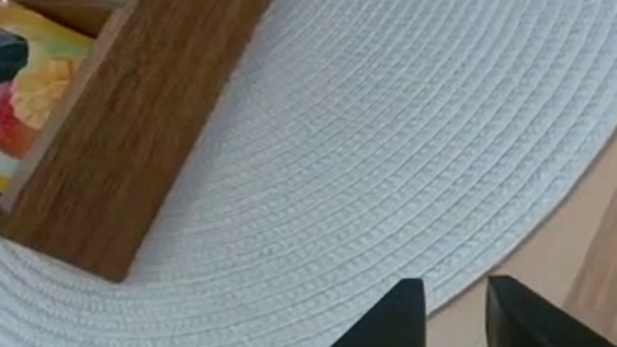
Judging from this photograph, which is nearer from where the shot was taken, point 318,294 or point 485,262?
point 485,262

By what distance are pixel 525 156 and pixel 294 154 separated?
0.081 metres

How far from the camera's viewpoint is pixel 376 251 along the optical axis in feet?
0.599

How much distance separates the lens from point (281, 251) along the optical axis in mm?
199

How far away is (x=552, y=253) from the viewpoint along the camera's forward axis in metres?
0.157

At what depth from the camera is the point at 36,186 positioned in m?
0.194

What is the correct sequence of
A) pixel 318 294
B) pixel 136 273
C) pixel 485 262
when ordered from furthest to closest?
pixel 136 273, pixel 318 294, pixel 485 262

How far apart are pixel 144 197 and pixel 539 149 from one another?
138 millimetres

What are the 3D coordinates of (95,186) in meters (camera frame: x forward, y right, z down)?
(0.209, -0.068, 0.005)

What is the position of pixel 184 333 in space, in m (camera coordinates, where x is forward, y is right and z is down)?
(0.202, -0.039, 0.052)

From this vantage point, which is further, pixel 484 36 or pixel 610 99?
pixel 484 36

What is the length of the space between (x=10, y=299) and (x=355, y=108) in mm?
153

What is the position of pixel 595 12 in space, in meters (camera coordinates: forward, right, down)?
(0.183, 0.092, -0.052)

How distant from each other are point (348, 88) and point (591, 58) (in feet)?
0.275

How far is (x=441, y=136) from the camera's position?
0.624 feet

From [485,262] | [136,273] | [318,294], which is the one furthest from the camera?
[136,273]

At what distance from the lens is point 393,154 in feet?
0.643

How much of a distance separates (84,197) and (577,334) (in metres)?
0.170

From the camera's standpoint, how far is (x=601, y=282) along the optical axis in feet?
0.485

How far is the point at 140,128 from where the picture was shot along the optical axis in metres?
0.218

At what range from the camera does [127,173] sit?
217 mm

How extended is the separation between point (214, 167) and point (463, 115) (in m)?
0.094

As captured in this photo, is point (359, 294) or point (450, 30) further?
point (450, 30)
